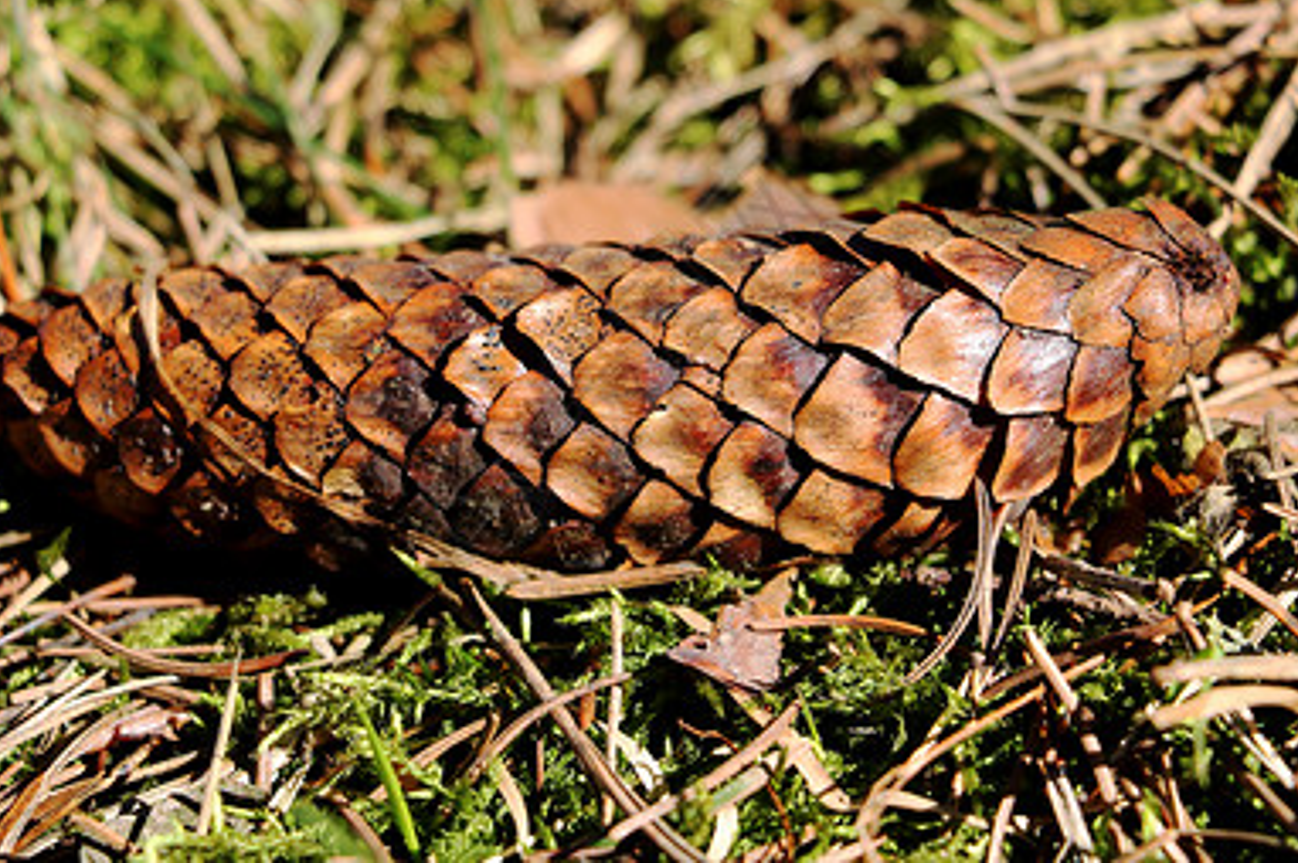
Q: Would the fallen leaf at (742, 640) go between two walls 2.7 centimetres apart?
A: Yes.
